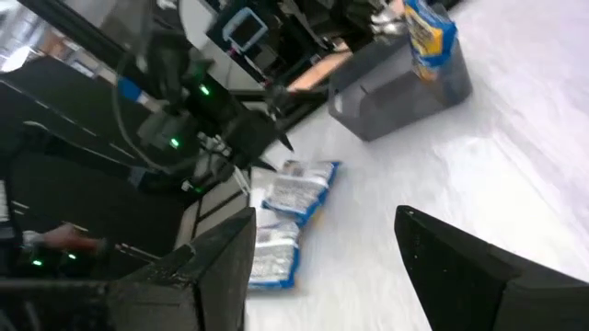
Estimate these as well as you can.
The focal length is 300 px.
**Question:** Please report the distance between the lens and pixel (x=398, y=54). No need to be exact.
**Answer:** 54 cm.

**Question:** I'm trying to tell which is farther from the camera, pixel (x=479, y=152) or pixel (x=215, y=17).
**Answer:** Pixel (x=215, y=17).

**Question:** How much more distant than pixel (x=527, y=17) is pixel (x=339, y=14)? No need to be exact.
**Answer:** 11 cm.

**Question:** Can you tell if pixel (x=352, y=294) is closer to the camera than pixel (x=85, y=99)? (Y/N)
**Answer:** Y.

